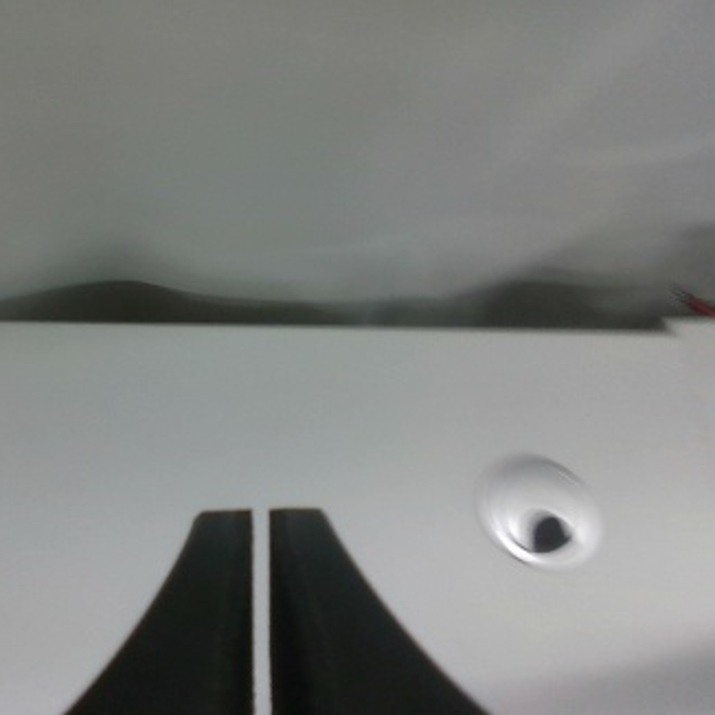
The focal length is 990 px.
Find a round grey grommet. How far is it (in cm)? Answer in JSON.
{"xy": [540, 516], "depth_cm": 50.0}
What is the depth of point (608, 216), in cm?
51.6
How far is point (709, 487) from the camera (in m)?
0.527
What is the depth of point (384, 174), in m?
0.447
